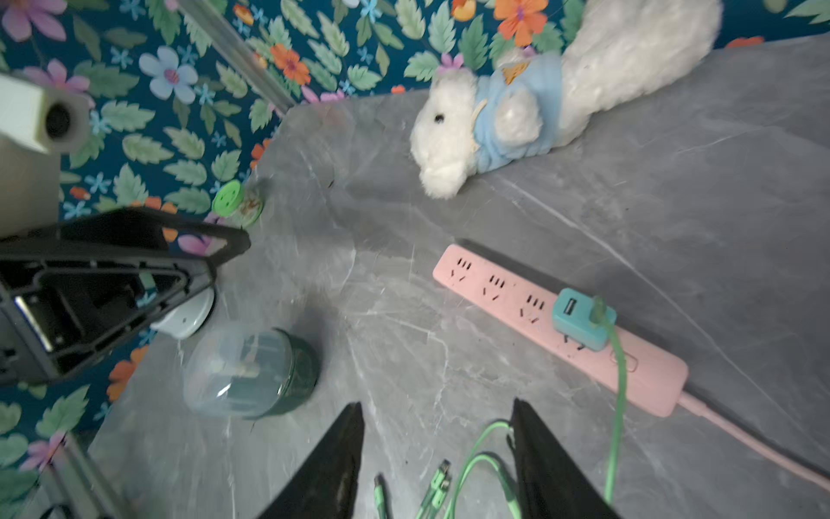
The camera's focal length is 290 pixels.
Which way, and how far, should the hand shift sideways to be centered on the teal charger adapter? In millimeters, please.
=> right by 104
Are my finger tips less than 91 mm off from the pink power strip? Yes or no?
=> no
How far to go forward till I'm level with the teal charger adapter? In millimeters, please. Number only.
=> 105
